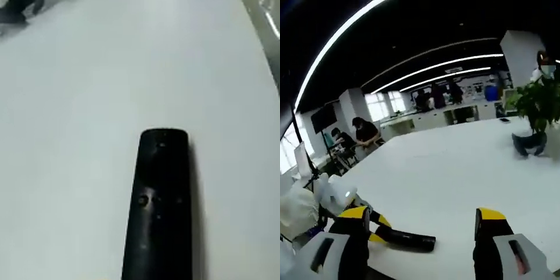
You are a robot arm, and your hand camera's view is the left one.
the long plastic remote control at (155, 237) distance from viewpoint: 0.12 m
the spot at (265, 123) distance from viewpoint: 0.20 m
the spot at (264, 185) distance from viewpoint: 0.16 m
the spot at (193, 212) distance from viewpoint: 0.16 m
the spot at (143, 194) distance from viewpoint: 0.14 m
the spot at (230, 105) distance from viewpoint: 0.22 m
